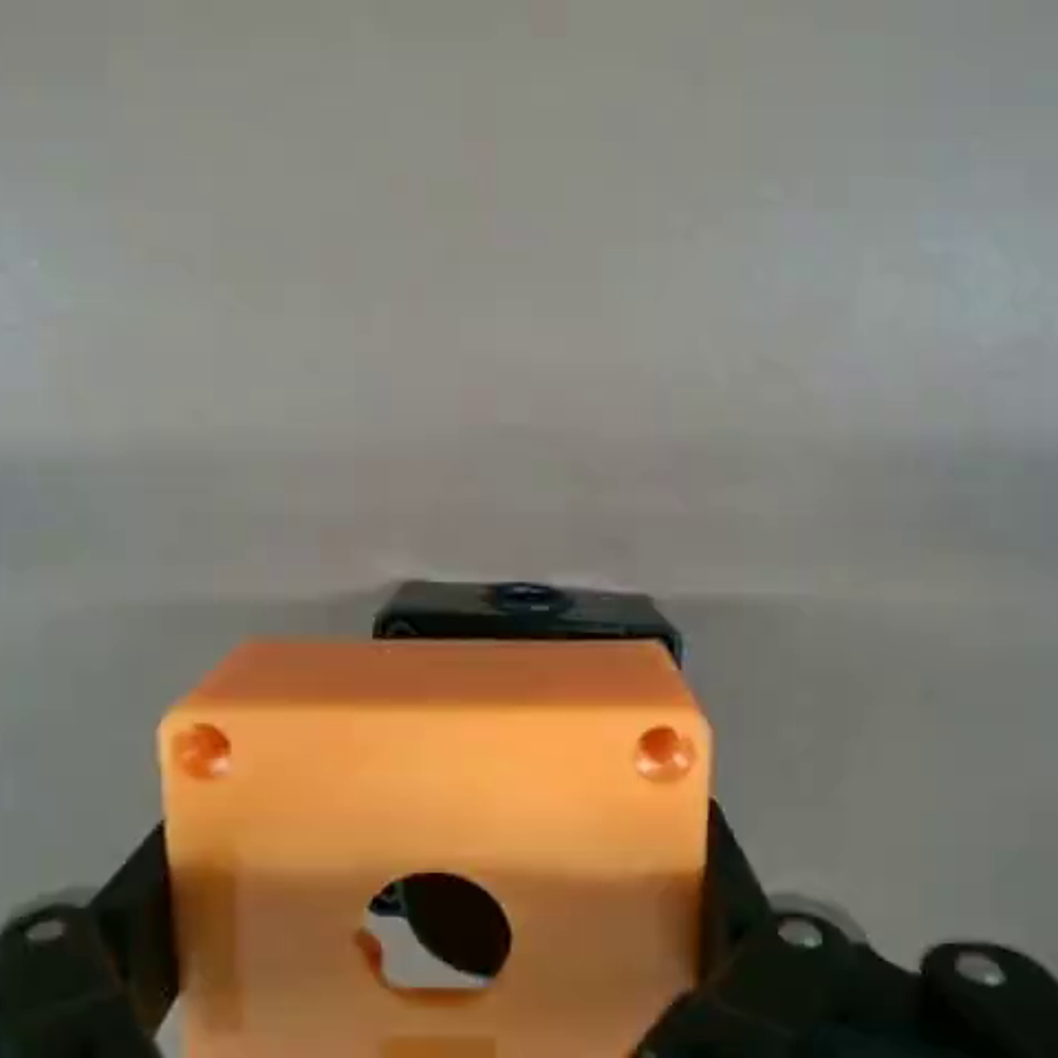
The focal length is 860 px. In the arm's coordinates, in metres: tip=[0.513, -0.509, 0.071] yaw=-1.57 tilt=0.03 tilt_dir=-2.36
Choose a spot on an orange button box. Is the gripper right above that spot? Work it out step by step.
Orange button box: at (437, 825)
Where the gripper would land: (468, 691)
Error right in the picture ≈ -0.001 m
Error up in the picture ≈ 0.017 m (measured parallel to the ground, though from here the point appears below the landing spot)
Picture right, in the arm's axes = (cos(yaw), sin(yaw)) = (cos(-1.57), sin(-1.57)) = (0.001, -1.000)
Picture up, in the arm's axes = (-sin(yaw), cos(yaw)) = (1.000, 0.001)
Move = error right × picture right + error up × picture up = -0.001 × (0.001, -1.000) + 0.017 × (1.000, 0.001) = (0.017, 0.001) m
Goal = tip + move = (0.513, -0.509) + (0.017, 0.001) = (0.530, -0.508) m
Distance to move = √(0.017² + 0.001²) = 0.017 m
Lined up (within 0.02 m)? 0.017 < 0.02, so yes
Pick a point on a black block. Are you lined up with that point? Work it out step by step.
Black block: at (527, 609)
Where the gripper would land: (468, 691)
Error right in the picture ≈ 0.015 m
Error up in the picture ≈ 0.028 m
Picture right, in the arm's axes = (cos(yaw), sin(yaw)) = (cos(-1.57), sin(-1.57)) = (0.001, -1.000)
Picture up, in the arm's axes = (-sin(yaw), cos(yaw)) = (1.000, 0.001)
Move = error right × picture right + error up × picture up = 0.015 × (0.001, -1.000) + 0.028 × (1.000, 0.001) = (0.028, -0.015) m
Goal = tip + move = (0.513, -0.509) + (0.028, -0.015) = (0.541, -0.524) m
Distance to move = √(0.028² + (-0.015)²) = 0.032 m
Lined up (within 0.02 m)? 0.032 ≥ 0.02, so no
